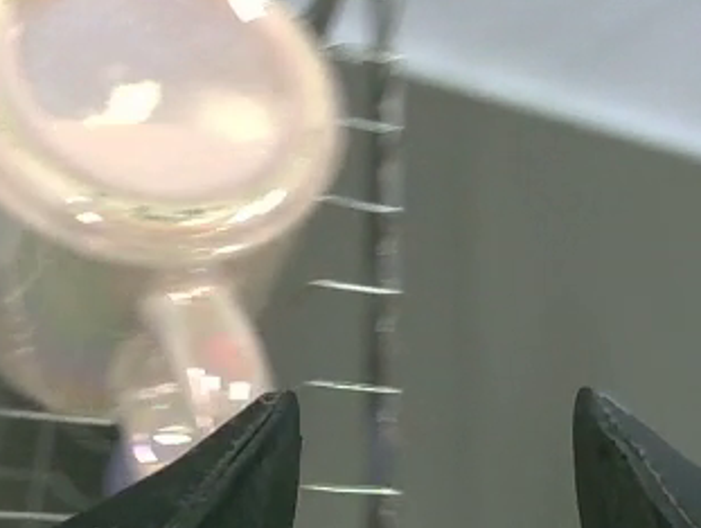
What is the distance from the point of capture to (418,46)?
0.828 m

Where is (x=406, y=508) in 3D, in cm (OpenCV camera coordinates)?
(4.2, 18.3, 65.1)

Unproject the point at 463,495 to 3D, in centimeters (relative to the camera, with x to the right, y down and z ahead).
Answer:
(8.7, 17.8, 66.9)

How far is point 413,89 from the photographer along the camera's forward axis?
849 millimetres

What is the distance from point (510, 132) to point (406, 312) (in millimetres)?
243

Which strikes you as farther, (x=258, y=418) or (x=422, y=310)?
(x=422, y=310)

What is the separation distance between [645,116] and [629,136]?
0.028 m

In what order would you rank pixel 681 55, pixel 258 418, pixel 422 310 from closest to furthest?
pixel 258 418, pixel 422 310, pixel 681 55

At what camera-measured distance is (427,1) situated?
2.563 feet

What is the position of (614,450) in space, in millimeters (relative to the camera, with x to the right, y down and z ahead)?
(34, 24, 110)

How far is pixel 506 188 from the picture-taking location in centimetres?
82.6

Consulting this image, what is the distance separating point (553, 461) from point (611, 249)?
234mm

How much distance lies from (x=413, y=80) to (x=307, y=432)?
14.67 inches

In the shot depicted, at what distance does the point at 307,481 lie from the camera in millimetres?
637

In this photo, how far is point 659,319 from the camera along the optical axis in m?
0.811

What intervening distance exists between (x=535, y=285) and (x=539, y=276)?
0.011 meters

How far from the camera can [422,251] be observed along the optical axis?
2.502ft

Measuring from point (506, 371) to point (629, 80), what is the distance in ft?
1.061

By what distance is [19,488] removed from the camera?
541 mm

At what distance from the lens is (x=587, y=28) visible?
793 mm

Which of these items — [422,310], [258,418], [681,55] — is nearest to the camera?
[258,418]

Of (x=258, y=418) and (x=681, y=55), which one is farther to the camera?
(x=681, y=55)

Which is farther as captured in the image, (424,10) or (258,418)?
(424,10)
